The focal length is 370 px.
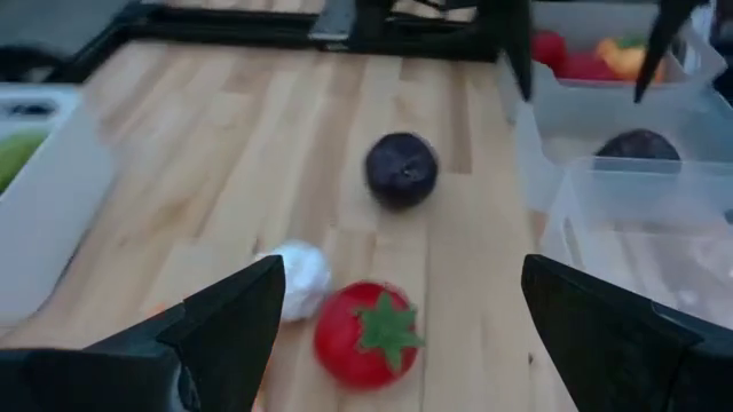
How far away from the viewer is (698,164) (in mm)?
288

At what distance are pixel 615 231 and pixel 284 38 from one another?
463 mm

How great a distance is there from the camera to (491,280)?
0.987ft

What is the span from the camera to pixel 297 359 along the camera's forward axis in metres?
0.264

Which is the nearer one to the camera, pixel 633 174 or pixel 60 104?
pixel 633 174

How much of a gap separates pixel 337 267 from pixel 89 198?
0.778 ft

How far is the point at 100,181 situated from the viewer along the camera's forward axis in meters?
0.349

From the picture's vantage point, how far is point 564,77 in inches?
15.55

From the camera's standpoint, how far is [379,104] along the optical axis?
0.445 meters

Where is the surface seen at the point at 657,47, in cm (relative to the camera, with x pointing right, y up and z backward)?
(17.5, 9.9, -22.4)

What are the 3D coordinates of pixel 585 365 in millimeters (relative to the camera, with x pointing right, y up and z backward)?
(47, -34, -81)

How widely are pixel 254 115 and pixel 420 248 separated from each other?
256mm

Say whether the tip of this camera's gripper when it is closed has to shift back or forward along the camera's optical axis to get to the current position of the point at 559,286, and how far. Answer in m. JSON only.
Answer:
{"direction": "back", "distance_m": 0.021}

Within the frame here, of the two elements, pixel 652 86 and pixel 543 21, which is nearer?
pixel 652 86

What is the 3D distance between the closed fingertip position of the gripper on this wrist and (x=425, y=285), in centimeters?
19.7

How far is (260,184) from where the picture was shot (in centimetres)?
36.5

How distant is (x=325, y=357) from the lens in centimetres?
21.7

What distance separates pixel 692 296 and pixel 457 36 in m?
0.395

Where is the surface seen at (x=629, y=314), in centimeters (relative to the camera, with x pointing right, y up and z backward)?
(4.8, -1.9, -6.9)

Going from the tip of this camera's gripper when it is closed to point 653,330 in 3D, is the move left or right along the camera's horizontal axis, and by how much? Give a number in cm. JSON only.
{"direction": "right", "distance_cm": 3.9}

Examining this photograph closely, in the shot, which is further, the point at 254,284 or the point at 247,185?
the point at 247,185

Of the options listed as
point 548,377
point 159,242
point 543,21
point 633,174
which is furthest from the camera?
point 543,21

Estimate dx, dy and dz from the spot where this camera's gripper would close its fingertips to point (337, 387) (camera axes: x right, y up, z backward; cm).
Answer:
(-3.2, -10.2, -14.3)

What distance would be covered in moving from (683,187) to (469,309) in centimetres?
20.0

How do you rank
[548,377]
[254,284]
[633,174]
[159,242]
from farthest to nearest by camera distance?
[159,242], [633,174], [548,377], [254,284]

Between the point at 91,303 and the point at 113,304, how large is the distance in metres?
0.019

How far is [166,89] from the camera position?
18.32 inches
